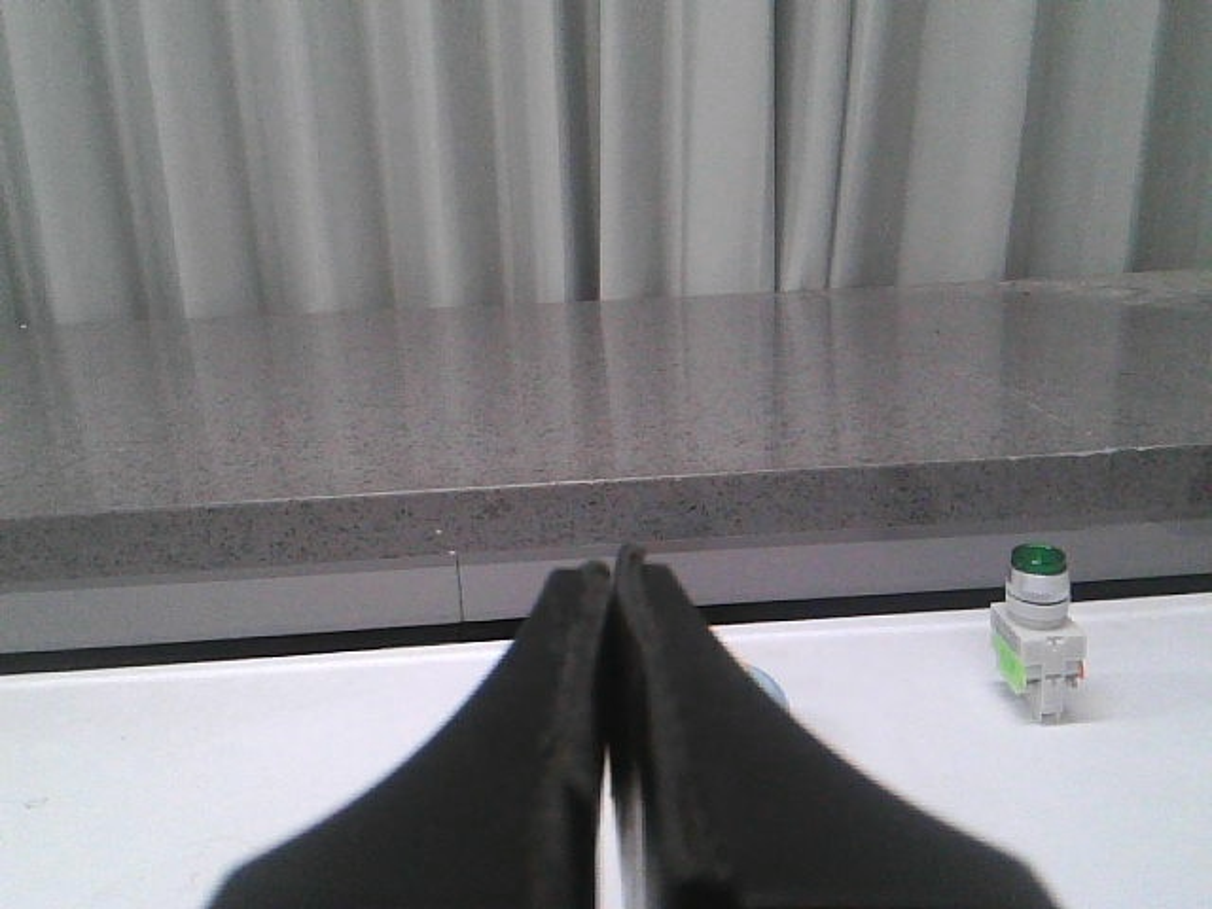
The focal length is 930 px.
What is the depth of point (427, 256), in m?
1.083
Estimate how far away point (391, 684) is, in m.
0.503
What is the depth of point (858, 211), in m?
1.097
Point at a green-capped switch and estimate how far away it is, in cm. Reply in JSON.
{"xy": [1038, 631], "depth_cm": 43.5}
